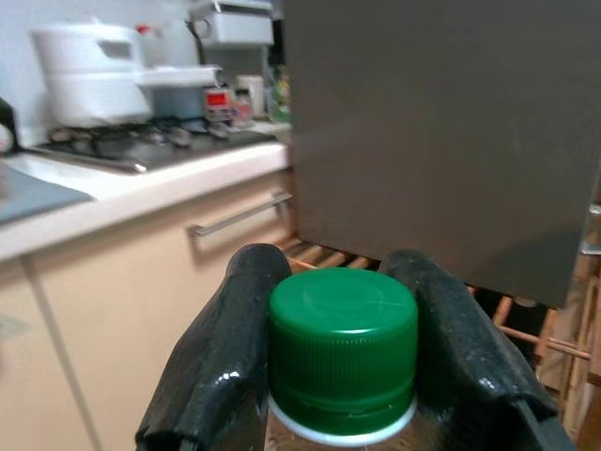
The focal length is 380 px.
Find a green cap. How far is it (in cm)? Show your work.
Position in the image: (343, 350)
Endpoints: (269, 352), (416, 356)
Size in pixels = sqrt((416 - 269)^2 + (356 - 352)^2) = 147 px
Physical size ≈ 2.5 cm
Depth = focal length * physical size / size in pixels = 380 * 2.5 / 147 = 6.5 cm
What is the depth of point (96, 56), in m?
0.74
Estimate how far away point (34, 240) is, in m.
0.41
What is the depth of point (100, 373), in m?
0.50
